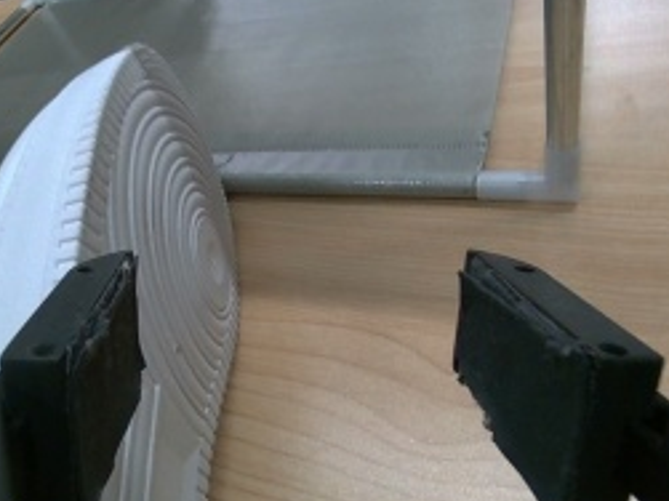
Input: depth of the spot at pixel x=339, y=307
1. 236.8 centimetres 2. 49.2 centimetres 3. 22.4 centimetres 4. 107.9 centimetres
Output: 3.
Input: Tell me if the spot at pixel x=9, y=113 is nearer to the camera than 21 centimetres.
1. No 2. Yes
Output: 1.
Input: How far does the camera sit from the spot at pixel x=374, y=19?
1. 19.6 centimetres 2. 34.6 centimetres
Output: 2.
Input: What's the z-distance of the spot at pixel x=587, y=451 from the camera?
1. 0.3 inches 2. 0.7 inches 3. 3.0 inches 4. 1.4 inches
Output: 3.
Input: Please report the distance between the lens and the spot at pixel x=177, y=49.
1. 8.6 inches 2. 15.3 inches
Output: 2.
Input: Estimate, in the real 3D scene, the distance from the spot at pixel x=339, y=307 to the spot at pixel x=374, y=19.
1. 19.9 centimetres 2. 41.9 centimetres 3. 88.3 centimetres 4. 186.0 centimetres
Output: 1.
